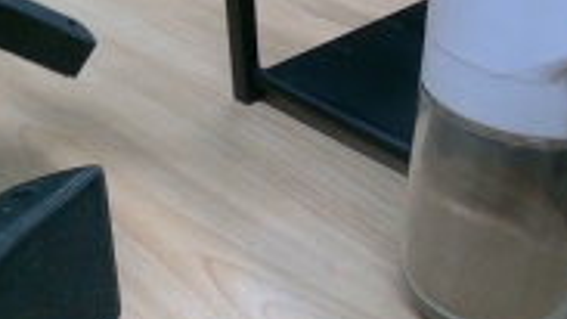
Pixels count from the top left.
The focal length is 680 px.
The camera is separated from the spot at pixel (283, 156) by 0.299 m.
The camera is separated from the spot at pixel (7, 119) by 0.330 m.
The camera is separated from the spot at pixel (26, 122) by 0.328 m.
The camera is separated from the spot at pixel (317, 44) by 0.395 m.
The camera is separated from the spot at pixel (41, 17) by 0.269 m.
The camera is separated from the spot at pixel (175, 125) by 0.322 m.
